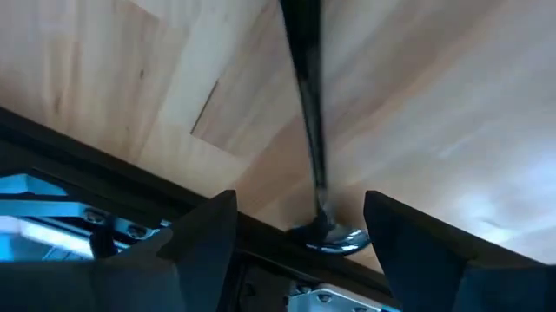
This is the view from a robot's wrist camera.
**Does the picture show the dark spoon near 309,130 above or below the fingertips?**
above

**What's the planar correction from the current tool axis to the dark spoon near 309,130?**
0.3 centimetres right, then 2.4 centimetres up

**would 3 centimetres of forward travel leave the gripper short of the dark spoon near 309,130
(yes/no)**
no

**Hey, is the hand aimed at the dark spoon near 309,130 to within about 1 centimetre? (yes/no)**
no

